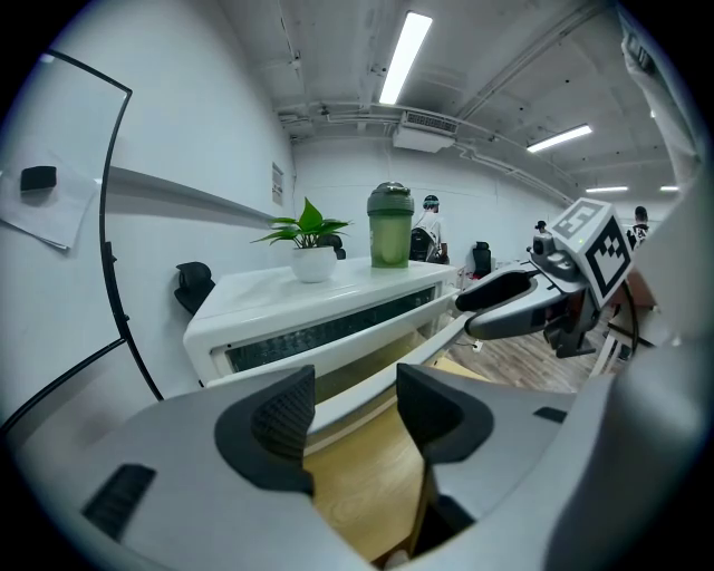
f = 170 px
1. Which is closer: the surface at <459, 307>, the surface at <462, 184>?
the surface at <459, 307>
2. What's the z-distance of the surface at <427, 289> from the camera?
30 centimeters
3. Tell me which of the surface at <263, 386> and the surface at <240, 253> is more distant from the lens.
the surface at <240, 253>
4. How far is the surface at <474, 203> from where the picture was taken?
292 centimeters
